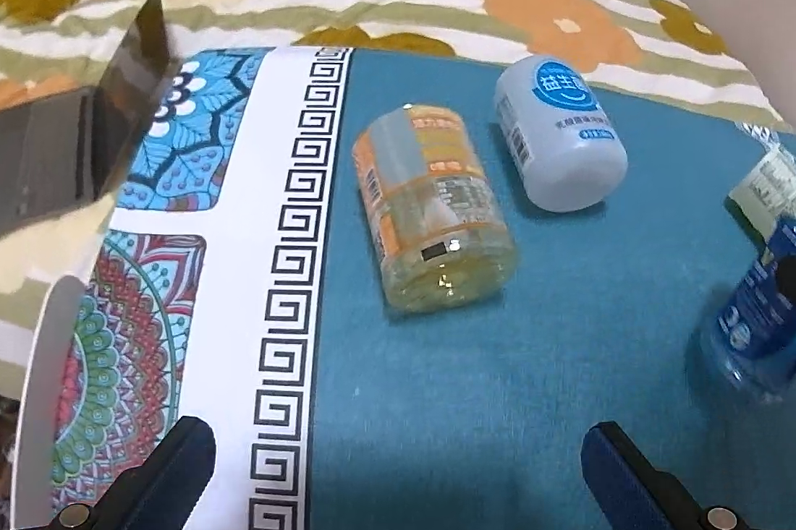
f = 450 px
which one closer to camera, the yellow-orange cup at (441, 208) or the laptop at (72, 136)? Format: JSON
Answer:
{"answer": "yellow-orange cup"}
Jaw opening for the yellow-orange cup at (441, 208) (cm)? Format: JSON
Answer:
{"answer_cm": 5.4}
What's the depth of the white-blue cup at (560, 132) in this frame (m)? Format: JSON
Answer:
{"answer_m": 0.199}
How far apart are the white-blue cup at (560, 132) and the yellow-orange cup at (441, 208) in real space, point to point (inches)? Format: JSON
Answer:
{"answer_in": 3.3}
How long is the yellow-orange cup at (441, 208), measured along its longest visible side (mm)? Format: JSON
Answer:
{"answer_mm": 97}
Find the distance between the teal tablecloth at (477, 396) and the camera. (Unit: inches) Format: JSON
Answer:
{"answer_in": 7.9}
